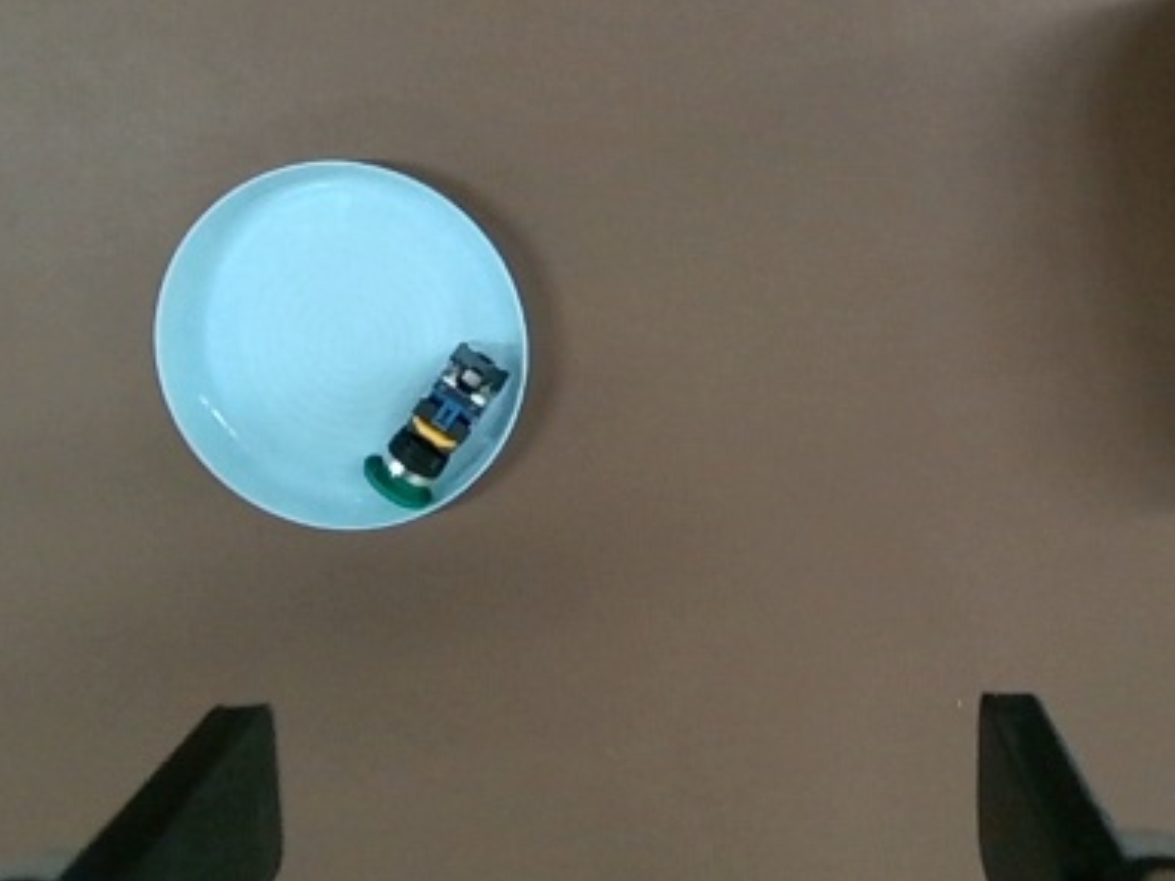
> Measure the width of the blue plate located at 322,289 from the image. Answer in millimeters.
185 millimeters
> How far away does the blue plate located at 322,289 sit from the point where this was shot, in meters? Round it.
It's roughly 0.59 meters from the lens.
